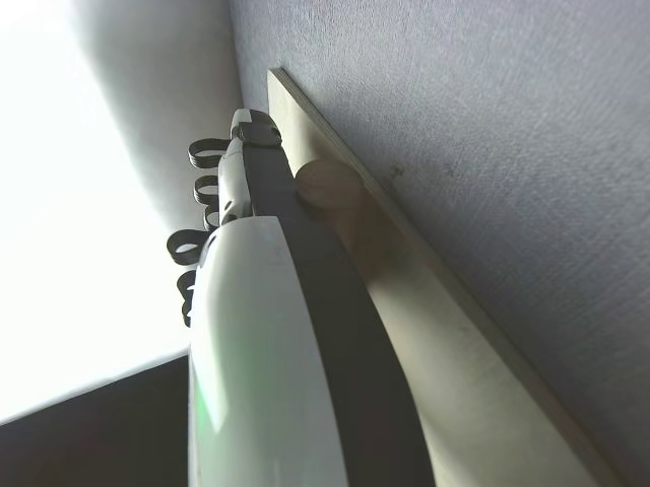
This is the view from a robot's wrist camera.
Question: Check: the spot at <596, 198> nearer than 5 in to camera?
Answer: yes

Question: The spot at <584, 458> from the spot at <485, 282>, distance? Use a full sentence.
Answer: Between the spot at <584, 458> and the spot at <485, 282>, the distance is 2.1 in.

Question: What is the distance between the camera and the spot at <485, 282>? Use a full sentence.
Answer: The distance between the lens and the spot at <485, 282> is 3.9 in.

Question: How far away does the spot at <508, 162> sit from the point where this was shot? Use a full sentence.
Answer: The camera is separated from the spot at <508, 162> by 3.0 in.

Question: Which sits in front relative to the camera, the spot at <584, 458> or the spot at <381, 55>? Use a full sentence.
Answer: Of the spot at <584, 458> and the spot at <381, 55>, the camera is closer to the spot at <584, 458>.

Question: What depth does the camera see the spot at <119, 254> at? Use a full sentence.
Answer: The spot at <119, 254> lies at roughly 13.2 in from the camera.

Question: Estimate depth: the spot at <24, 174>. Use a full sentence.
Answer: From the lens, the spot at <24, 174> is about 9.6 in away.

